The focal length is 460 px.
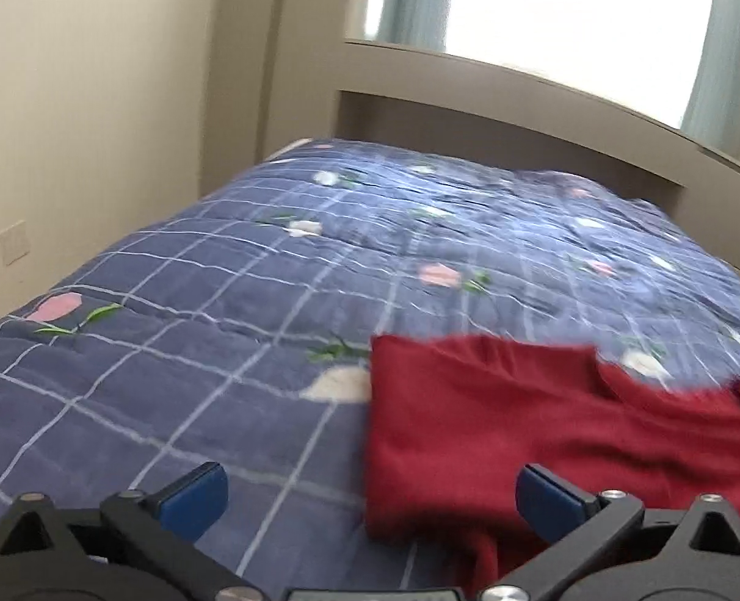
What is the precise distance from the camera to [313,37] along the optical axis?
1466mm

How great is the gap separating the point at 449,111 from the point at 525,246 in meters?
1.24

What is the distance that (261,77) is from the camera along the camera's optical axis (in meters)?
1.56

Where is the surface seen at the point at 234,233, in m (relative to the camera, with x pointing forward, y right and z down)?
(0.471, -0.145, -0.074)

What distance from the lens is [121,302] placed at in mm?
321

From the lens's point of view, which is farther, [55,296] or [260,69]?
[260,69]

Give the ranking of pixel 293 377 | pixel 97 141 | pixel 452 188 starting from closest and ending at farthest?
pixel 293 377, pixel 452 188, pixel 97 141

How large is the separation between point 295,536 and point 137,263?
30.2 cm

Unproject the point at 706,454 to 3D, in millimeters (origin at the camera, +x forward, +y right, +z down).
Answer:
(237, 235, 98)

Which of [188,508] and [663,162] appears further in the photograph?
[663,162]

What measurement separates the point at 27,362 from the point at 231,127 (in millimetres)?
1648

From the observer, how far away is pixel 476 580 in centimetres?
15.1

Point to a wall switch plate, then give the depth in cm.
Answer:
(17, 241), 90.1 cm

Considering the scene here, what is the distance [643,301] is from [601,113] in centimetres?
122.7

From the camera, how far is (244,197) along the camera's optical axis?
0.60 metres

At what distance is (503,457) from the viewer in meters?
0.21

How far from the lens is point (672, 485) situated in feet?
0.68

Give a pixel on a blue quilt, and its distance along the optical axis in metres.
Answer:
(221, 301), 0.344 metres

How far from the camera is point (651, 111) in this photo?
171.2cm
